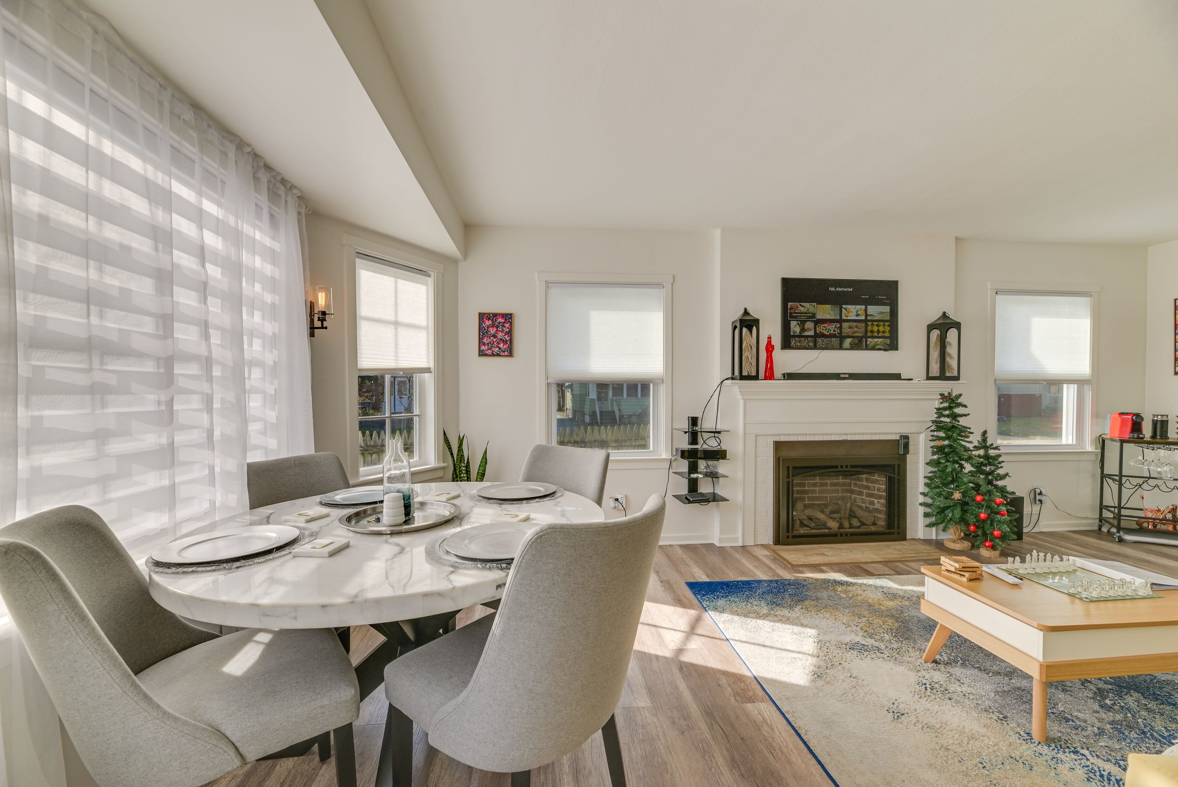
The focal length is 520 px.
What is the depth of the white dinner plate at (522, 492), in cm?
202.9
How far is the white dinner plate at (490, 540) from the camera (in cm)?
138.7
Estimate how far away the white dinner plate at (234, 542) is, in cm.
136.4
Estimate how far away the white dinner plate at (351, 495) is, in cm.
192.3
